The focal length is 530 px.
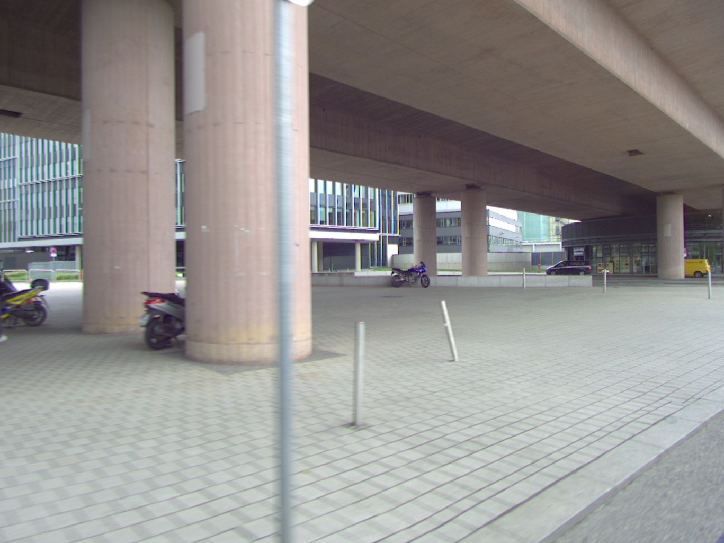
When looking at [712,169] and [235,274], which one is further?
[712,169]

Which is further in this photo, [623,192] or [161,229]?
[623,192]

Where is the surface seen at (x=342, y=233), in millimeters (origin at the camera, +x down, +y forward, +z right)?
(-5197, 73961, -2762)

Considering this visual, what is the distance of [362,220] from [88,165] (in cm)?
6628

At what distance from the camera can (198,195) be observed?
7583 mm

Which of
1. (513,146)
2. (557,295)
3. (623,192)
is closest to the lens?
(557,295)

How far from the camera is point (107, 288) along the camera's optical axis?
1073 centimetres

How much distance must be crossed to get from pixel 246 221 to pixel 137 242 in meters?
4.63

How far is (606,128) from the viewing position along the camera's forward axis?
2635 centimetres

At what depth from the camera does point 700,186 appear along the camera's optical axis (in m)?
48.2

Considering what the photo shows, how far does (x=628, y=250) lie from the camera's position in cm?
8203

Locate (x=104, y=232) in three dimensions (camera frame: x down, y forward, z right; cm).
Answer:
(-77, 1073, -542)

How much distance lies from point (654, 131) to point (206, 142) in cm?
2677

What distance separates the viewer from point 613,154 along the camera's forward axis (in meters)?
32.7

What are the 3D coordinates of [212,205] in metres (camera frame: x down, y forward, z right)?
(-0.92, 7.48, -2.17)

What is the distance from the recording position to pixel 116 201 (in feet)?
35.2

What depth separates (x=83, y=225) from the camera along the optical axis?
10882mm

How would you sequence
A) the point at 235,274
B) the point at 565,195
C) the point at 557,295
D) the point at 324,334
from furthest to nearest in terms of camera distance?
the point at 565,195 → the point at 557,295 → the point at 324,334 → the point at 235,274

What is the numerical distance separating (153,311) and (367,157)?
81.6 ft

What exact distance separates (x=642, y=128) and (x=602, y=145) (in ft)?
11.1

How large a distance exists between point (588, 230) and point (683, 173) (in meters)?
34.9

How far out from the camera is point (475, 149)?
134ft
